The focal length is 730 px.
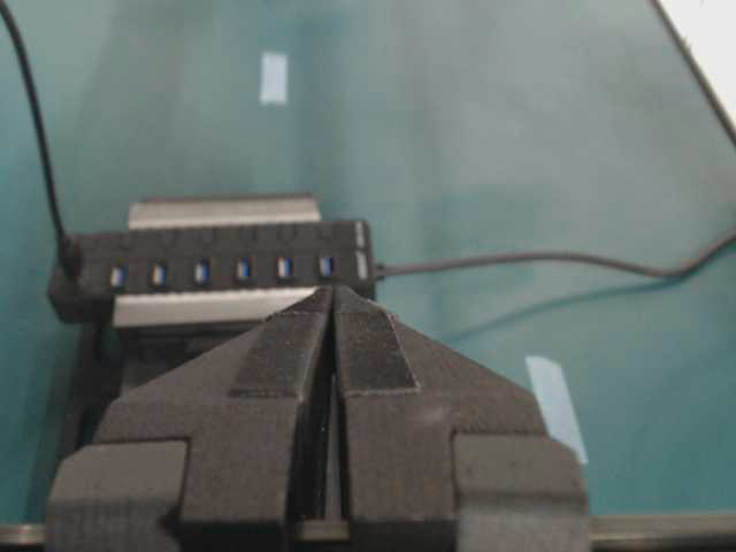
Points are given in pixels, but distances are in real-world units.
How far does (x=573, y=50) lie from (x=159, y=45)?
33.7 centimetres

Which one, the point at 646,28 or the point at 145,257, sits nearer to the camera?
the point at 145,257

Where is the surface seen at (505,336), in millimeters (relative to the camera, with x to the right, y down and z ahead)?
(86, 37, 417)

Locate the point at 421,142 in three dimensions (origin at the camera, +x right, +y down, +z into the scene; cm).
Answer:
(4.8, -9.2, 52.1)

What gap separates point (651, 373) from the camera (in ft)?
1.318

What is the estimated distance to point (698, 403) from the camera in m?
0.390

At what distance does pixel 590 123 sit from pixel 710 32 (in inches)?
6.77

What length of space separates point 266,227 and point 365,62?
0.242 m

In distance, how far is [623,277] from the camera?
444 millimetres

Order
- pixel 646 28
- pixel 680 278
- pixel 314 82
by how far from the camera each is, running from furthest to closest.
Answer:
pixel 646 28, pixel 314 82, pixel 680 278

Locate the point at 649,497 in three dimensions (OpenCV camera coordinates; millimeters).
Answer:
(144, 111, 357)

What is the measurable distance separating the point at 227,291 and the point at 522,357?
0.167 m

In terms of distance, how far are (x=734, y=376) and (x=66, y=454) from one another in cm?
35.6

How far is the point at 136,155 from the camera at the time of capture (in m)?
0.511

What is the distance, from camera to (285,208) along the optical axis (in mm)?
408

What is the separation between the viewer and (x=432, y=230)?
46.7 centimetres

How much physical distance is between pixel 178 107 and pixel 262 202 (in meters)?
0.178

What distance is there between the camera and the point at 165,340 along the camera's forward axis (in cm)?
35.9

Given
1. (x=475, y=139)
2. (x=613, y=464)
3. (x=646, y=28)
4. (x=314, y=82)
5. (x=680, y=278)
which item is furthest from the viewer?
(x=646, y=28)

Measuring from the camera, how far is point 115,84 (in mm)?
564

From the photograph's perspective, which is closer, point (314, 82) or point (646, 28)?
point (314, 82)

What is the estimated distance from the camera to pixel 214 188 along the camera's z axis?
19.37 inches

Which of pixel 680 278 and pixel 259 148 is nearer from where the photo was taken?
pixel 680 278
